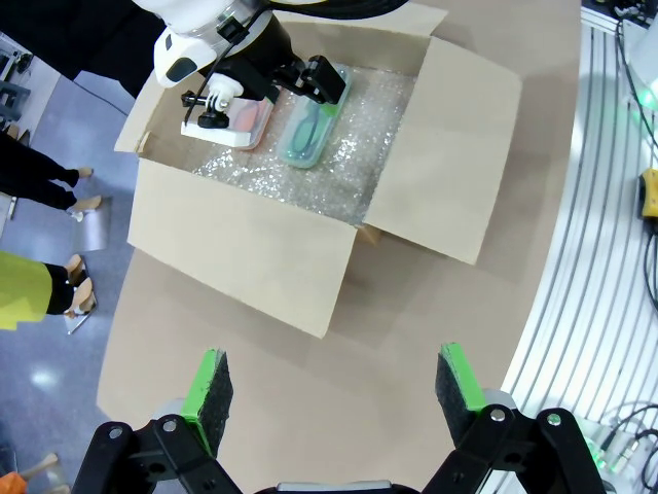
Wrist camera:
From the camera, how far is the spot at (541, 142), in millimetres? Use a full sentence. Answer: Along the camera's viewing axis, the spot at (541, 142) is 420 millimetres out.
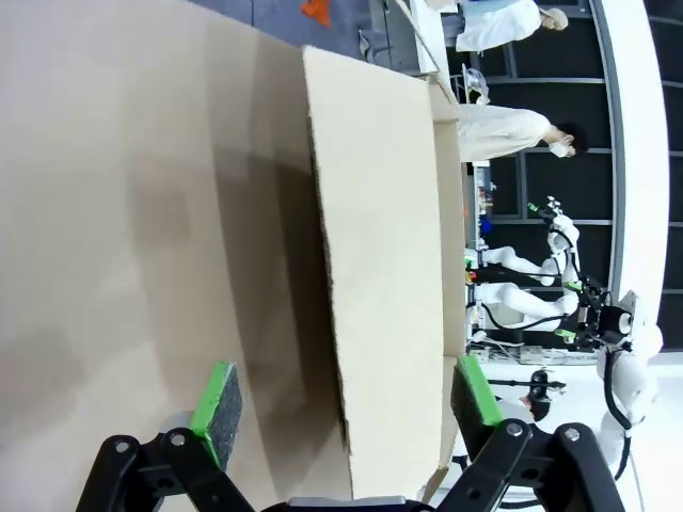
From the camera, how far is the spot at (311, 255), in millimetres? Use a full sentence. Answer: Along the camera's viewing axis, the spot at (311, 255) is 304 millimetres out.
